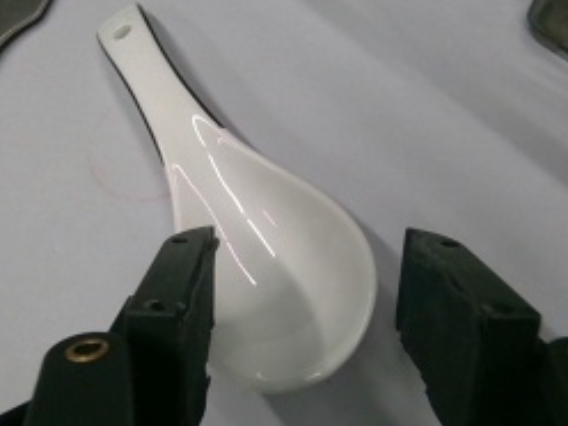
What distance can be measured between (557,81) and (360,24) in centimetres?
5.6

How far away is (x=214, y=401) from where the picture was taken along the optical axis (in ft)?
0.333

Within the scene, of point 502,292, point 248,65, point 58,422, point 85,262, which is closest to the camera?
point 58,422

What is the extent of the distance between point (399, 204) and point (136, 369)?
8.1 cm

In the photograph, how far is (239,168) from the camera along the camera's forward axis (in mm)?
114

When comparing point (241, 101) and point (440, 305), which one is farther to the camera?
point (241, 101)

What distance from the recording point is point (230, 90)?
0.148 meters

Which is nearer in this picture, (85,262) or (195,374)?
(195,374)

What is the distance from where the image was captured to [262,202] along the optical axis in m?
0.108

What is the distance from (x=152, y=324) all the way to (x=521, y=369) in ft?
0.165

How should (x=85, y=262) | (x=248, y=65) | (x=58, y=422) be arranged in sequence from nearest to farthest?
1. (x=58, y=422)
2. (x=85, y=262)
3. (x=248, y=65)

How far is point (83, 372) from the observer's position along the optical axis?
5.9cm

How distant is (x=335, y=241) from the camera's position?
0.325 feet

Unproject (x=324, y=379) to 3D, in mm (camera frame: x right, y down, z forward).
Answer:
(8, 34, 101)

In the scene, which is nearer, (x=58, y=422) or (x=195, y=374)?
(x=58, y=422)

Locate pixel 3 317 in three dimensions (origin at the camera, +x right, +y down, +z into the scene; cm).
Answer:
(-7.3, 2.7, 12.5)

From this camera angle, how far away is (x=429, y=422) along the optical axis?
4.14 inches

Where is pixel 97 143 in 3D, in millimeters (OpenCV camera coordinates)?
(-55, -21, 145)

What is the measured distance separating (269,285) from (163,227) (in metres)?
0.041

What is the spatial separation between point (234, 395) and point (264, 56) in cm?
9.9

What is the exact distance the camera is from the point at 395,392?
108 millimetres

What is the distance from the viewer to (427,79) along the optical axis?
0.465 feet

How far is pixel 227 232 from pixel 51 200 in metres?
0.062
